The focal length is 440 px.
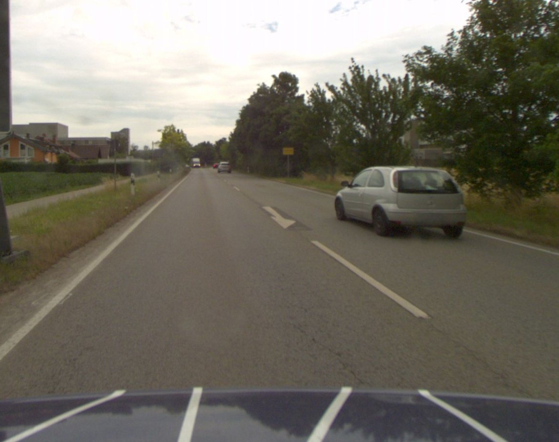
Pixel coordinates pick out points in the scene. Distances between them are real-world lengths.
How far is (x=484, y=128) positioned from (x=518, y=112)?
40.6 inches

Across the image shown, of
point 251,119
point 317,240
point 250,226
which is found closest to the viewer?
point 317,240

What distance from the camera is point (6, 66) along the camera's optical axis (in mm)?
5455

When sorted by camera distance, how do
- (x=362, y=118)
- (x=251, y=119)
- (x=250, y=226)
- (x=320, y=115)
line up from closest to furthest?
(x=250, y=226) → (x=362, y=118) → (x=320, y=115) → (x=251, y=119)

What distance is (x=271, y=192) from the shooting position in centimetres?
2299

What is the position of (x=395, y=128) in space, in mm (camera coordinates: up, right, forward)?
(4701, 5526, 23032)

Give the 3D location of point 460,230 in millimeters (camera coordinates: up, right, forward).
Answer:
(-99, 2650, 7412)

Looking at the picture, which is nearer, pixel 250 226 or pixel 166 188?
pixel 250 226

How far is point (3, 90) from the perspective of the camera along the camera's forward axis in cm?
557

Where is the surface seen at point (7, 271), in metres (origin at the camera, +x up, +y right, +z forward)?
(-0.71, -3.70, 5.52)

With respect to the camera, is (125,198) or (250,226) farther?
(125,198)

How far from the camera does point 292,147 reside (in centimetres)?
4035

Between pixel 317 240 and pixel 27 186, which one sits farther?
pixel 27 186

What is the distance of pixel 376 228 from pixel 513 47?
277 inches

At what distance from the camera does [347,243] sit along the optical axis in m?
9.19

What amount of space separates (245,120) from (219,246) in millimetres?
42467

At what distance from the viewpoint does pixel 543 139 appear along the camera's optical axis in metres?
12.7

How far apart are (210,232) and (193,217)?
2.91 m

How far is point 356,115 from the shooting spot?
2219 centimetres

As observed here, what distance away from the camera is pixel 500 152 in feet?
45.1

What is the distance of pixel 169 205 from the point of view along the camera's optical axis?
16.6 m

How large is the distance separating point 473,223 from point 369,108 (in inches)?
660

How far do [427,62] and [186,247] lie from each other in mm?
9364
